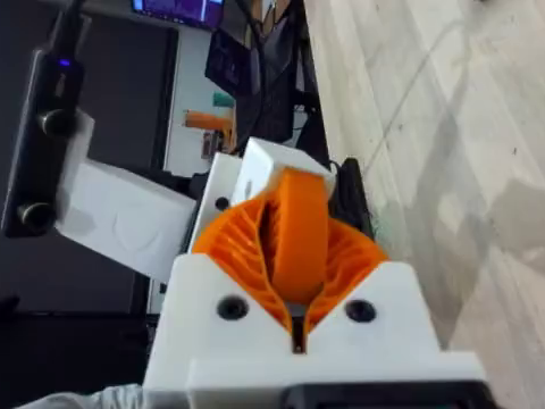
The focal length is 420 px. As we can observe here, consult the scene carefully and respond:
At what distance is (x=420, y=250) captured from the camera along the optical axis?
0.358m

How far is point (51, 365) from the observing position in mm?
1296

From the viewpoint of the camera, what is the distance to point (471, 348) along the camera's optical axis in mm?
289

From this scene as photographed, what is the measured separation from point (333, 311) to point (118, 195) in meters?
0.181

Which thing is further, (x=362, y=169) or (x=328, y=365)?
(x=362, y=169)

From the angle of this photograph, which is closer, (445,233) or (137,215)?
(137,215)

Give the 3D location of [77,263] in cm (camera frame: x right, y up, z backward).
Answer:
(-106.2, -32.0, -231.6)

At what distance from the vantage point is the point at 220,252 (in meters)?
0.133

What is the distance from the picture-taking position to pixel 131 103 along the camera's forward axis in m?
3.167

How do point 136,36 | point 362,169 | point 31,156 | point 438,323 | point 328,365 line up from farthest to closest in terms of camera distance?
point 136,36
point 362,169
point 438,323
point 31,156
point 328,365

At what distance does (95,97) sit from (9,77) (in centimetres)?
61.8

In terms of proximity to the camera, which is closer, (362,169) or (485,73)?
(485,73)

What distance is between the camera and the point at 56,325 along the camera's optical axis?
141.7cm

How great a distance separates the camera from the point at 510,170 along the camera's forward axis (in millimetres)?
272

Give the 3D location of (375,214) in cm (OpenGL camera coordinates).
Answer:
(11.1, -1.0, -44.5)

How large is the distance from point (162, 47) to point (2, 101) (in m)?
1.441

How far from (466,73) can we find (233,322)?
1.006 ft

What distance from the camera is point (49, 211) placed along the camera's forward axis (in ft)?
0.830

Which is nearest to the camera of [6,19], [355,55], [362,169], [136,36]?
[362,169]

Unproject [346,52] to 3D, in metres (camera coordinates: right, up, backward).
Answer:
(0.104, 0.211, -0.572)

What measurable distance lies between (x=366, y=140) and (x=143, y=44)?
3.407 m

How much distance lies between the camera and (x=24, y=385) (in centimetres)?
122.9

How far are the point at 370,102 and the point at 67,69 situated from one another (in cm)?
34.1
